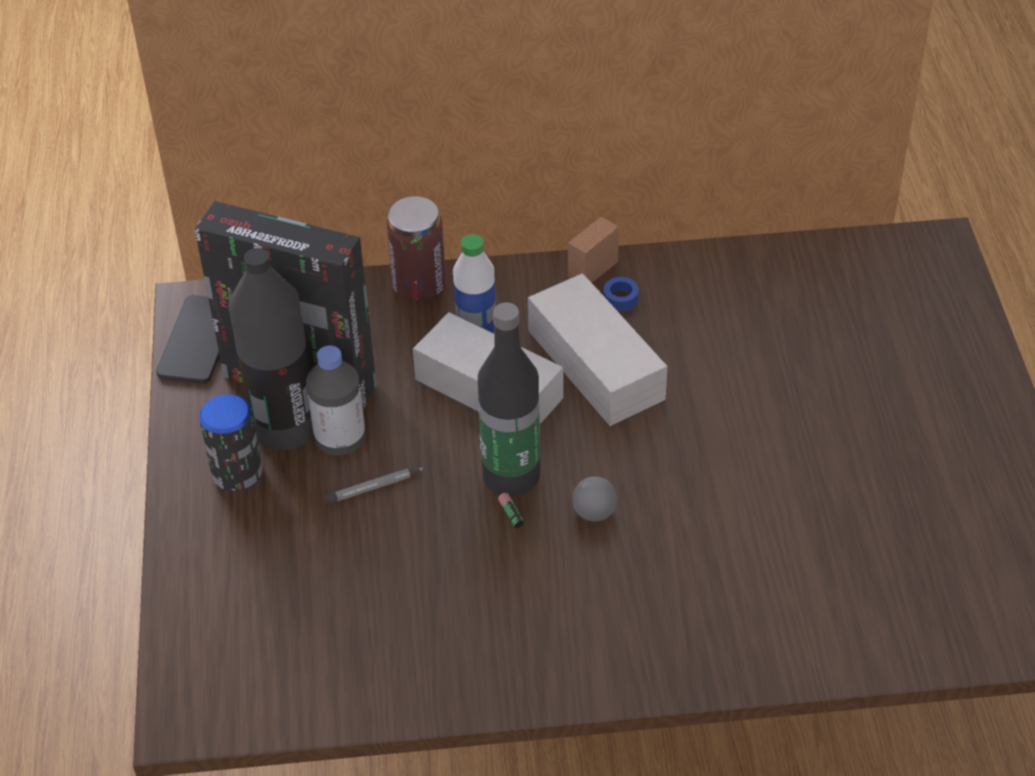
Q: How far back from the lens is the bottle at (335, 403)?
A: 238 cm.
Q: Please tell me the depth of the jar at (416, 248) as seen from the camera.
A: 256 cm.
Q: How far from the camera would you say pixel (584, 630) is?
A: 226 cm.
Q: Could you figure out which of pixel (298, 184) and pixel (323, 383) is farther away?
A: Pixel (298, 184).
